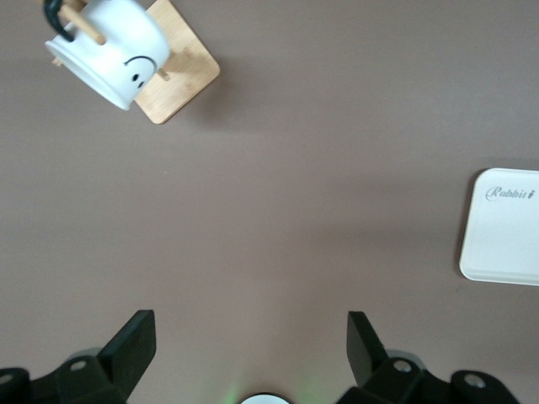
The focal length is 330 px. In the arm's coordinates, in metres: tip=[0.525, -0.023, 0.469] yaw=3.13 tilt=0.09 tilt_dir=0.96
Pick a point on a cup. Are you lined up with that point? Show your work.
Cup: pixel (116, 67)
Spot straight below the gripper: (278, 198)
Offset right in the picture ~ -0.150 m
Offset up in the picture ~ 0.175 m
Picture right, in the arm's axes = (cos(yaw), sin(yaw)) = (cos(3.13), sin(3.13)) = (-1.000, 0.012)
Picture up, in the arm's axes = (-sin(yaw), cos(yaw)) = (-0.012, -1.000)
Move = offset right * picture right + offset up * picture up = -0.150 * (-1.000, 0.012) + 0.175 * (-0.012, -1.000) = (0.148, -0.177) m
Target = tip + move = (0.525, -0.023) + (0.148, -0.177) = (0.673, -0.200) m
Distance to move = sqrt(0.148**2 + (-0.177)**2) = 0.231 m
Lined up (within 0.02 m)? 0.231 >= 0.02, so no
